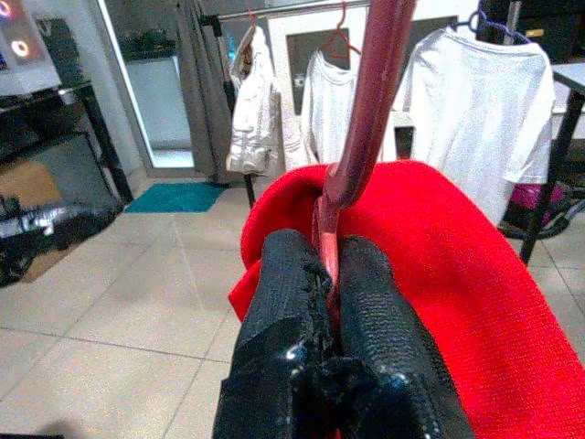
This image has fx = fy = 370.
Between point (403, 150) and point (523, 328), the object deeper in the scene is point (403, 150).
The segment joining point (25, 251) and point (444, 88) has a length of 87 cm.
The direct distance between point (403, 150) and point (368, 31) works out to 103 cm.
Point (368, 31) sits 5 cm from the camera.
